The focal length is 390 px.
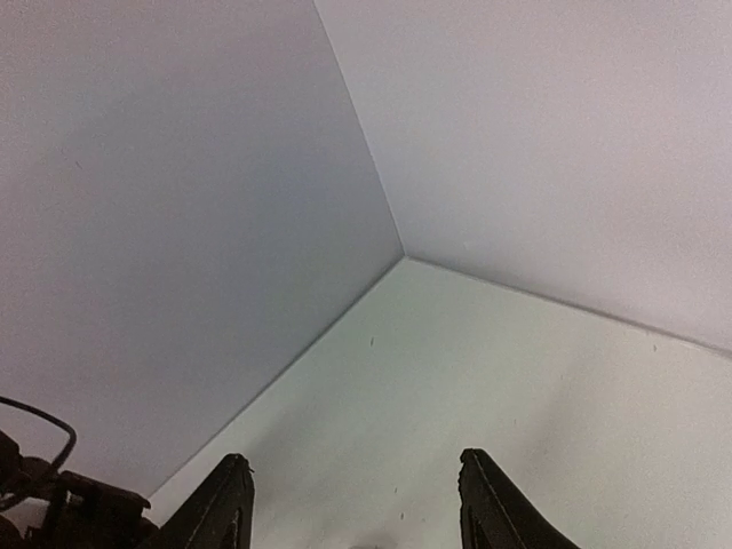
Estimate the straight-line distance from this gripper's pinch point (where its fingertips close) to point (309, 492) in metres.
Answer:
0.446

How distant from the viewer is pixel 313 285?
64.7cm

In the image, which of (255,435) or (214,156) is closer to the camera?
(214,156)

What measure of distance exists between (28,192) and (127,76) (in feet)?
0.589

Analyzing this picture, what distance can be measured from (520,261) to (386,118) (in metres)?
0.308

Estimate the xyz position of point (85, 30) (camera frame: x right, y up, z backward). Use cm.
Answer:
(-31.7, 28.5, -31.9)

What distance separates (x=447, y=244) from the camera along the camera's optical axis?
0.678 m

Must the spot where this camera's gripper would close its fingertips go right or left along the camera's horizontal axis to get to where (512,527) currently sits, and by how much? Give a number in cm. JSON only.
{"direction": "right", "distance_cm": 3.0}

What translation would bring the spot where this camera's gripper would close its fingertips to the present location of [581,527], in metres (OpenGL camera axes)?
(0.241, -0.220, -0.222)

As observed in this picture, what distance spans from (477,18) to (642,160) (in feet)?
0.810

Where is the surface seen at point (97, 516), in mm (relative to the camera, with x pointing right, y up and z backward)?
(-148, -137, -160)

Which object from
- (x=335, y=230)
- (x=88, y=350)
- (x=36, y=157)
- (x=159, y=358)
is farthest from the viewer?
(x=335, y=230)

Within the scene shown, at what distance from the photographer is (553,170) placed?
442 millimetres

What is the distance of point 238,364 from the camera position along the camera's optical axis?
1.891 ft

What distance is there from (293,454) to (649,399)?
19.50 inches

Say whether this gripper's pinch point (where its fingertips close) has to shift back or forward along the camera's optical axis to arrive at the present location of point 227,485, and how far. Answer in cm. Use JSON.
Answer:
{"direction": "back", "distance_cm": 1.8}

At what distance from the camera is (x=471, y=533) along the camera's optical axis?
3.15 inches

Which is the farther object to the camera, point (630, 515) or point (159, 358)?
point (159, 358)

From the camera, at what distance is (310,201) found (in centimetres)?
60.6

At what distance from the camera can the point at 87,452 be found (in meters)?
0.422

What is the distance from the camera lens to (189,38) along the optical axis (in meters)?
0.411

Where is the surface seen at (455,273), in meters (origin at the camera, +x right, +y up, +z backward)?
(0.180, 0.002, -0.714)

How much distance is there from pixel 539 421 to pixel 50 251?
629mm

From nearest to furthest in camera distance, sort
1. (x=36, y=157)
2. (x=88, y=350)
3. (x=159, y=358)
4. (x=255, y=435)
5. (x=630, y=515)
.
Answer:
(x=630, y=515) < (x=36, y=157) < (x=88, y=350) < (x=159, y=358) < (x=255, y=435)

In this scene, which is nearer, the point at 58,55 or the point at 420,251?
the point at 58,55

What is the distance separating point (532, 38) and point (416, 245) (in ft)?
1.476

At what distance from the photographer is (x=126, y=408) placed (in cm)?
45.8
